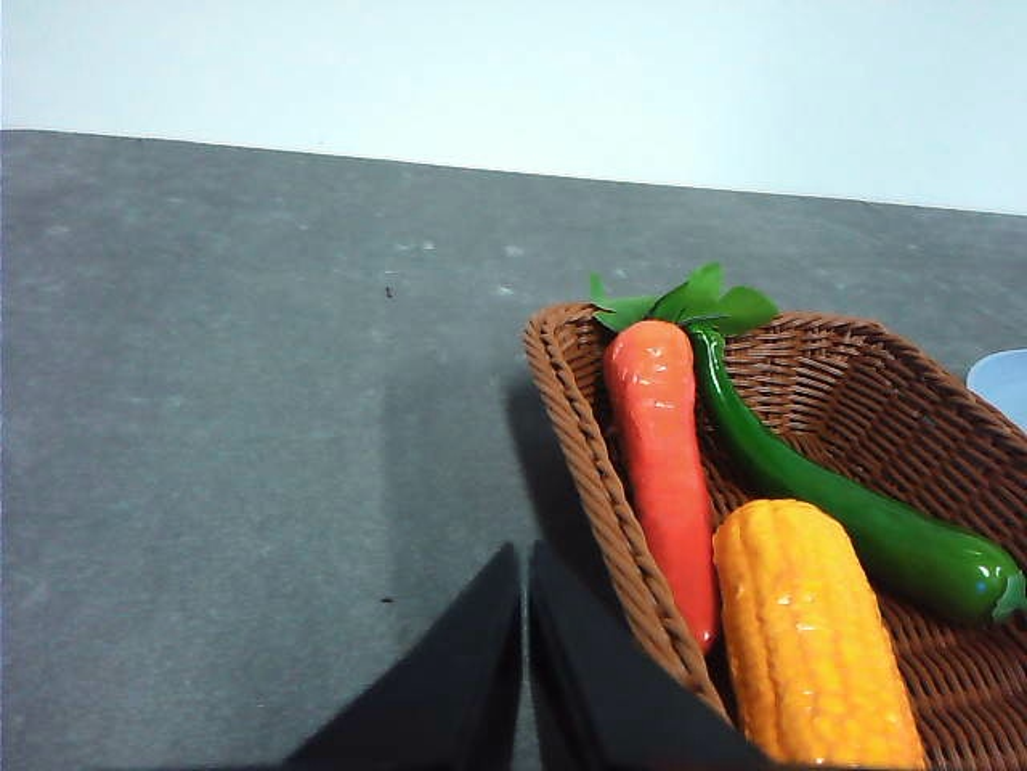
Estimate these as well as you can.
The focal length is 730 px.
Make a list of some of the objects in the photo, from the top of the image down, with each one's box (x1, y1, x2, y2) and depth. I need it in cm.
- brown wicker basket: [525, 304, 1027, 771]; 36.8 cm
- red carrot: [603, 320, 717, 652]; 30.4 cm
- yellow corn cob: [714, 500, 924, 768]; 20.2 cm

